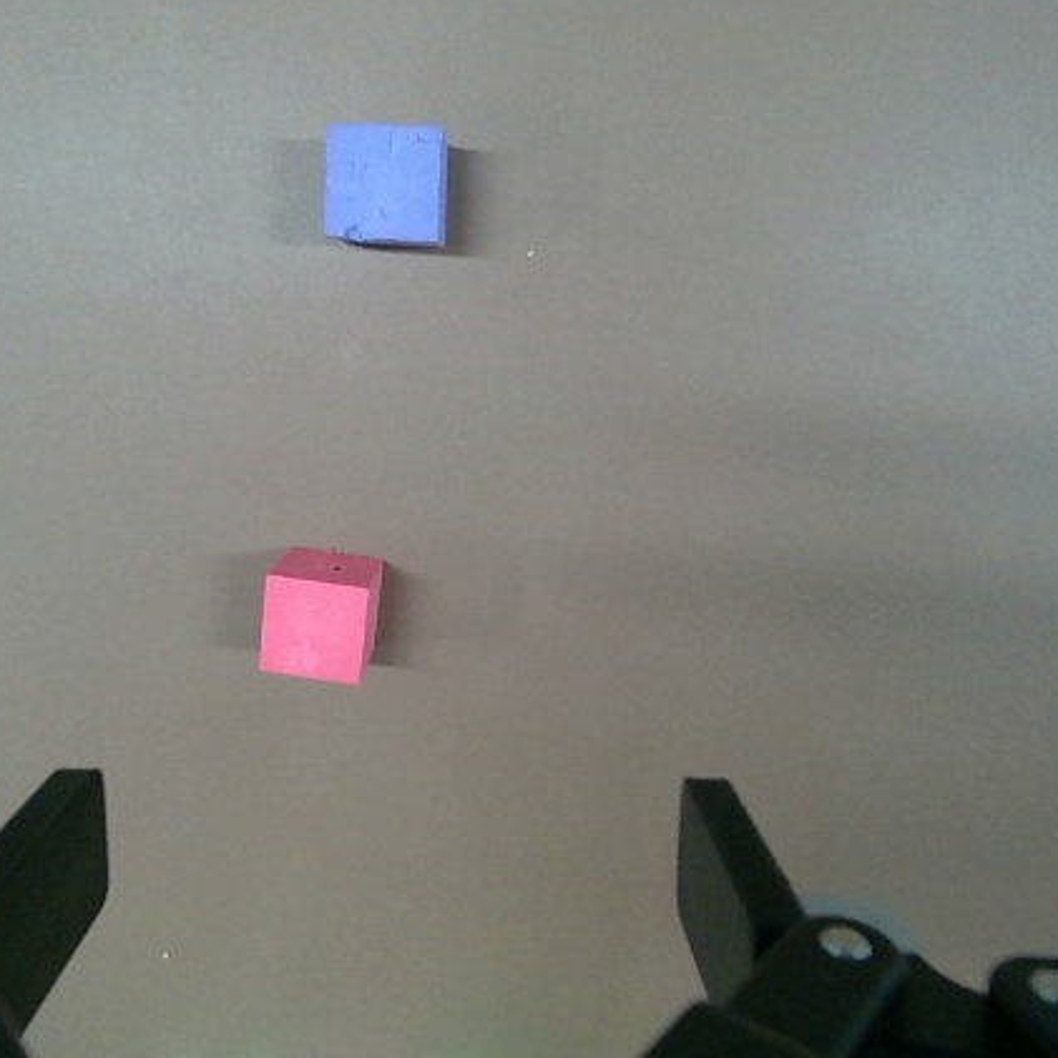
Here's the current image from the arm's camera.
Operator: To blur out the pinkish-red cube at (322, 614) for privacy, which half of the image should I blur, right or left?
Robot: left
Operator: Scanning sideways across the image, starting from which edge, left or right, would the pinkish-red cube at (322, 614) turn up sooner?
Robot: left
